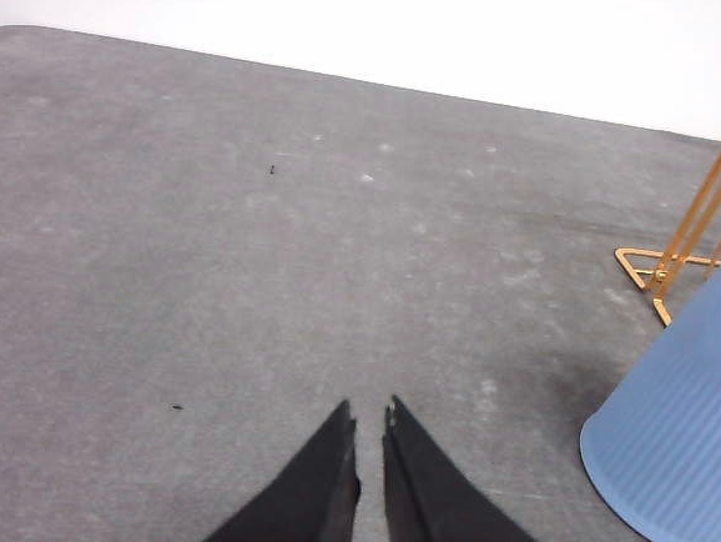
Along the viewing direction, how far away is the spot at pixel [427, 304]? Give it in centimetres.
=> About 34.2cm
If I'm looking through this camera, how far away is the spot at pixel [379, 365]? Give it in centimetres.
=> About 29.2cm
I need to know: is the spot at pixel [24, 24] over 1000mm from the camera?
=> No
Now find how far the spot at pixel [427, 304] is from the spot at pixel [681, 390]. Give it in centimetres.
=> About 15.5cm
